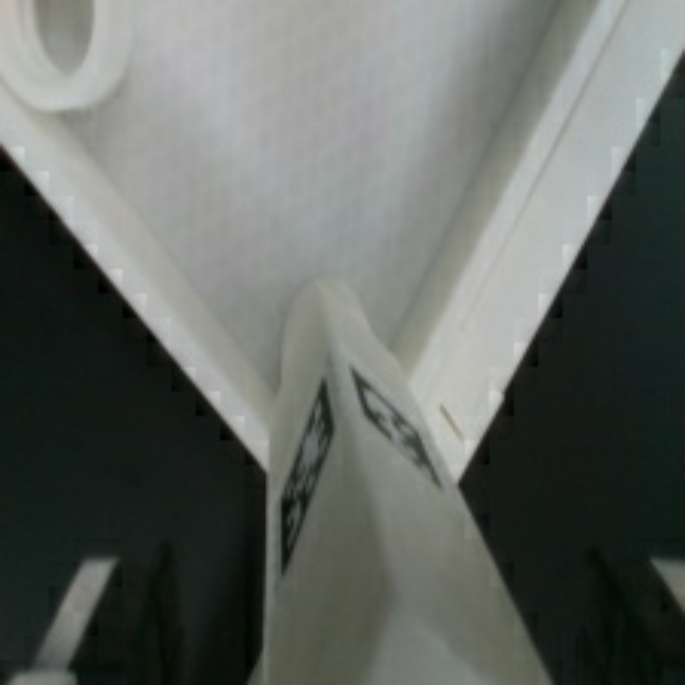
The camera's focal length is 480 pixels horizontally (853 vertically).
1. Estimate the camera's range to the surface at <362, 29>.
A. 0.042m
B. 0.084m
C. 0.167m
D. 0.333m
C
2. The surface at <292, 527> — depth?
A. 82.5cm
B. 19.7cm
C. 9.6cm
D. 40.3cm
C
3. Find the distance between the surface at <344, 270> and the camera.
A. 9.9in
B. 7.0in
B
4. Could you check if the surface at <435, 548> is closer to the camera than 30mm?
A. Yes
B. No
B
